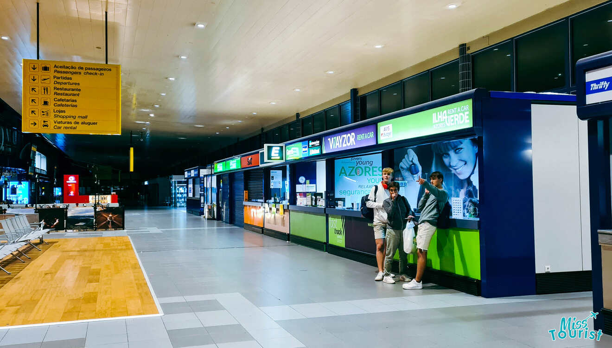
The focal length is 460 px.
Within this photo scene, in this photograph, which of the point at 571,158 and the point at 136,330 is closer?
the point at 136,330

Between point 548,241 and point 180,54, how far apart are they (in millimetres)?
6781

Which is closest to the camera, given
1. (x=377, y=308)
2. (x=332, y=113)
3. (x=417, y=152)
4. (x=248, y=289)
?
(x=377, y=308)

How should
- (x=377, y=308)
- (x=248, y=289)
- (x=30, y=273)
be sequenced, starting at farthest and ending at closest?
1. (x=30, y=273)
2. (x=248, y=289)
3. (x=377, y=308)

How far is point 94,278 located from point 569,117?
7.47m

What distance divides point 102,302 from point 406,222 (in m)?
4.44

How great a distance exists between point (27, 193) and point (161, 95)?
14.3 m

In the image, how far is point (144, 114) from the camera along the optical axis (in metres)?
14.9

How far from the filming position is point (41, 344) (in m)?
4.03

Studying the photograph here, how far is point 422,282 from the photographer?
23.1ft

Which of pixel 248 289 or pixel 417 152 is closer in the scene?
pixel 248 289

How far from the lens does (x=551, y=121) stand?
247 inches

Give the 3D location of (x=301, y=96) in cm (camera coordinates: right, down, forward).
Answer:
(-13, -207, 1230)

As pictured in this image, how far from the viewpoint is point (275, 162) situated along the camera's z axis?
1322 centimetres

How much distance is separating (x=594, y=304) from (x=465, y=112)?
267 cm

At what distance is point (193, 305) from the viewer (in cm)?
557

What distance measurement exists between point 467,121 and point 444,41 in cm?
234

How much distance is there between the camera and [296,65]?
9.13 metres

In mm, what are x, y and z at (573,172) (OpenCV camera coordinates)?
(3718, -23, 6359)

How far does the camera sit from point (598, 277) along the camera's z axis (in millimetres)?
4535

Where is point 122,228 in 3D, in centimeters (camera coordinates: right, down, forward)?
(-657, 197, 1641)

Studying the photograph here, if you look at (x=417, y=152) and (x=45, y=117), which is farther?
(x=417, y=152)

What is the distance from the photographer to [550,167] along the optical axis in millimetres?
6289
